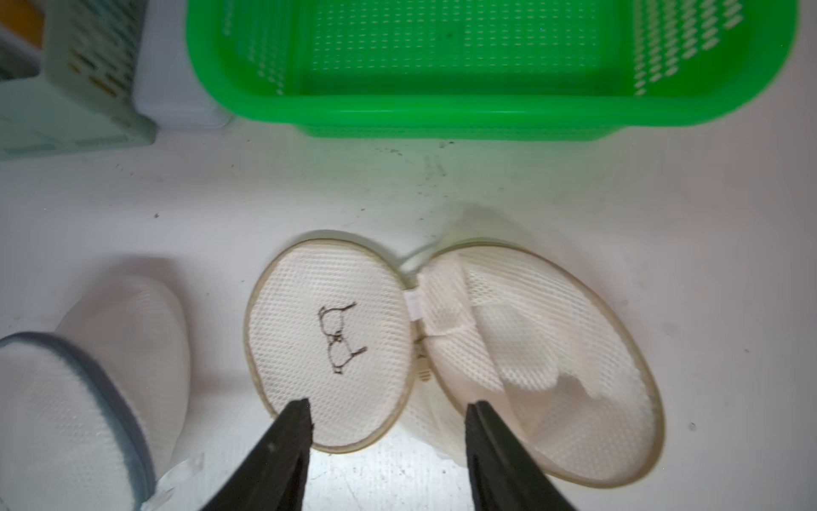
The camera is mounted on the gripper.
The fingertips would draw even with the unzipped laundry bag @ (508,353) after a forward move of 122 mm.
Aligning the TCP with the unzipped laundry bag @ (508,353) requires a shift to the right.
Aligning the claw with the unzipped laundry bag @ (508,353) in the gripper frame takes 95 mm to the right and 92 mm down.
